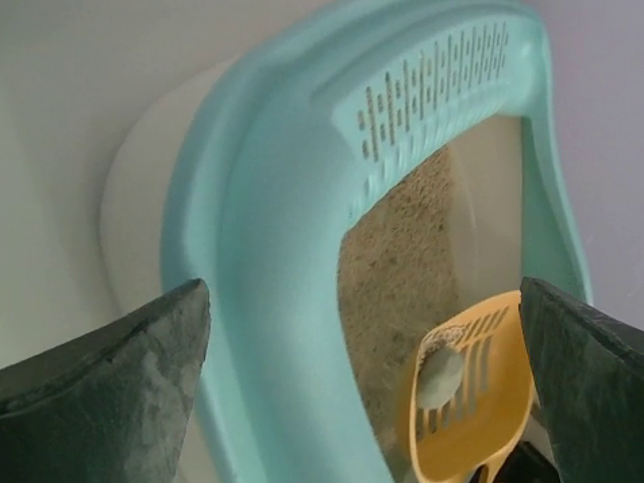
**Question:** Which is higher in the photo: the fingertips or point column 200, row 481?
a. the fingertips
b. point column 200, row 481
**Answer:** a. the fingertips

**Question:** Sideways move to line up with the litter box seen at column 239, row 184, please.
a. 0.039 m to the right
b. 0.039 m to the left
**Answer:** b. 0.039 m to the left

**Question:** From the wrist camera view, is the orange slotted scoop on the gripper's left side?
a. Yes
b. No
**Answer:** b. No

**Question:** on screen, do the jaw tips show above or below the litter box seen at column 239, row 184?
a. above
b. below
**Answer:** b. below

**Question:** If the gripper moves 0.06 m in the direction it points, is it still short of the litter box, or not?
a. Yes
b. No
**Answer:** b. No

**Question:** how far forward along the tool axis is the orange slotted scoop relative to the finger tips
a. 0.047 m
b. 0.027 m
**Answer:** b. 0.027 m

